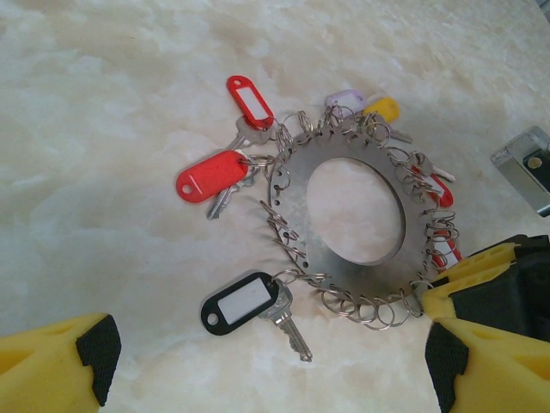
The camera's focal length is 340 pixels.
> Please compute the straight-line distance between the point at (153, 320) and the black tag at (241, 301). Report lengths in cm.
4.8
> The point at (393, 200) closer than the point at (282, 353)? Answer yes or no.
No
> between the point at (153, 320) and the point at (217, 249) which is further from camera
point at (217, 249)
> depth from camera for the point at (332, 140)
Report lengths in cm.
27.1
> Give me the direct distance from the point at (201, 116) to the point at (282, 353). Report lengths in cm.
16.0
